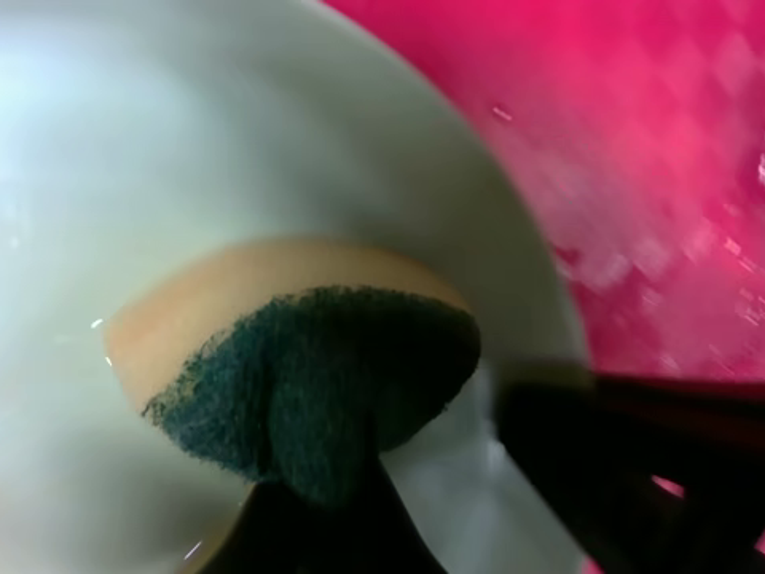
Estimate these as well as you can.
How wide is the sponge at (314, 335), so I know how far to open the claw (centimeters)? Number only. 5.0
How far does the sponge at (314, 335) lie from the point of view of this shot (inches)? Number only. 3.0
